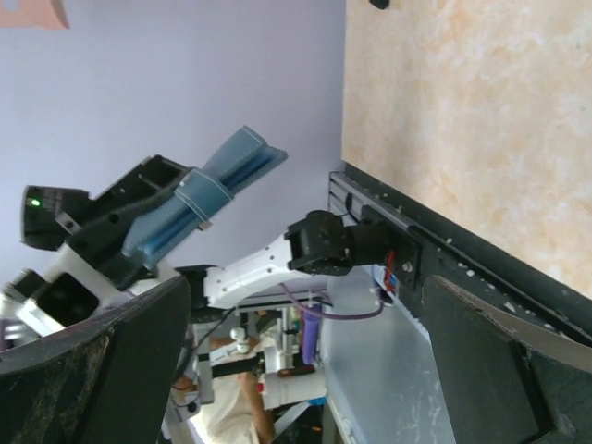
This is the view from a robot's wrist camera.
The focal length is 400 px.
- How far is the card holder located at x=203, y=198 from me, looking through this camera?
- 226 mm, roughly.
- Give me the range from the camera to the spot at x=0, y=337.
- It's roughly 809 mm from the lens.
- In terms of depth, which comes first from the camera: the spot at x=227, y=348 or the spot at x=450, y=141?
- The spot at x=450, y=141 is closer.
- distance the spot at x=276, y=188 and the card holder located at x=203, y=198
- That's roughly 638 mm.
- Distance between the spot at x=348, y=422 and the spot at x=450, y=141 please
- approx 695 mm
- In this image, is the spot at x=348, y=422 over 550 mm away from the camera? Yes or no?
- Yes.
